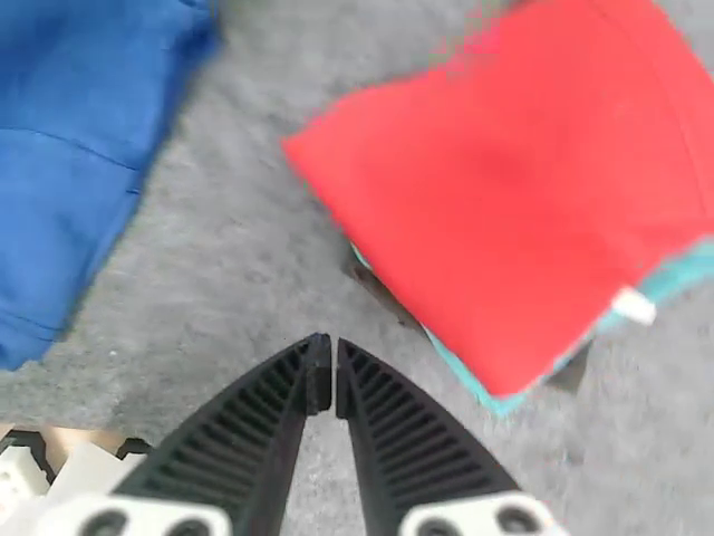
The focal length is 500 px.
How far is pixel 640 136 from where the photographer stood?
224 mm

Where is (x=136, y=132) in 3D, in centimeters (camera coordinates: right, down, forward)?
(-10.1, -5.9, 22.0)

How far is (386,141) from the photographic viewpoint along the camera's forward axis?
0.678 feet

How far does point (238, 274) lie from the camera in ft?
0.842

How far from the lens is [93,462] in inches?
9.94

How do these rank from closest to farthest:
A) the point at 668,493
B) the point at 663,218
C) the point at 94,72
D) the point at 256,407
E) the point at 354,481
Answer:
the point at 256,407 → the point at 94,72 → the point at 663,218 → the point at 354,481 → the point at 668,493

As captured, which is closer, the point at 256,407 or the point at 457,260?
the point at 256,407

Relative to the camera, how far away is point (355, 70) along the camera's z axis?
24.7 cm

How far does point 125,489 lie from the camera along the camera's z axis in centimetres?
7.8

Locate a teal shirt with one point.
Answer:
[501,405]

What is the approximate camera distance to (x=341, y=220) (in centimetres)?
21.1

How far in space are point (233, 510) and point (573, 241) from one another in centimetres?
19.2

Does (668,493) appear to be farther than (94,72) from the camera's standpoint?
Yes

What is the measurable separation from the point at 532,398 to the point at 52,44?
0.305m

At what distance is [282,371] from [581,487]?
11.48 inches

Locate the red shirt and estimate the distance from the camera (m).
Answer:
[524, 190], 0.222 m

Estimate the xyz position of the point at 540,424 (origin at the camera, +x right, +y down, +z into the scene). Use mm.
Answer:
(108, 97, 315)

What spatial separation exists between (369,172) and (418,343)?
11.8 cm

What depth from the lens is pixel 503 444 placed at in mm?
313
